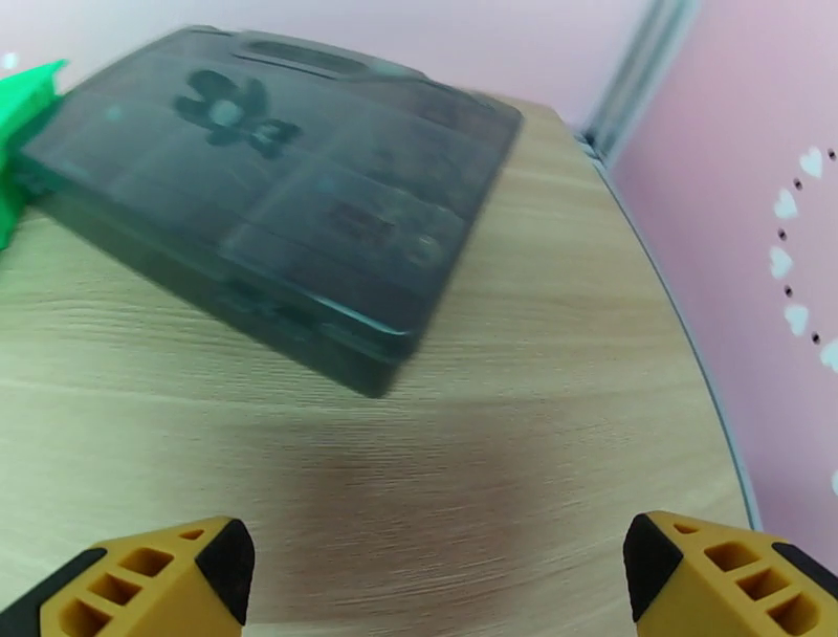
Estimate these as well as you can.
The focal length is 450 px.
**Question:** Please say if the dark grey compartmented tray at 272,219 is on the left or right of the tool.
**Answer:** left

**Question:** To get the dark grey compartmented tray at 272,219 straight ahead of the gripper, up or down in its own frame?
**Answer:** up

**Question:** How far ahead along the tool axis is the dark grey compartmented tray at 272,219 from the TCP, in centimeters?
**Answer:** 9.5 centimeters

